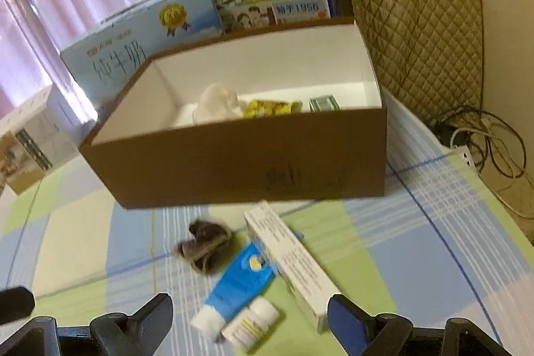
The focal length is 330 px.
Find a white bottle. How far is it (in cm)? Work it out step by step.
Position in the image: (254, 320)
Edges: (232, 344), (271, 304)
Apparent size = √((271 - 232)² + (344 - 304)²) = 56 px
Physical size ≈ 4.8 cm
Distance from the camera = focal length · physical size / apparent size = 330 · 4.8 / 56 = 28.3 cm
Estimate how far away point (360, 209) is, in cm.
33.9
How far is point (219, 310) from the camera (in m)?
0.284
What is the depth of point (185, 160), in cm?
34.1
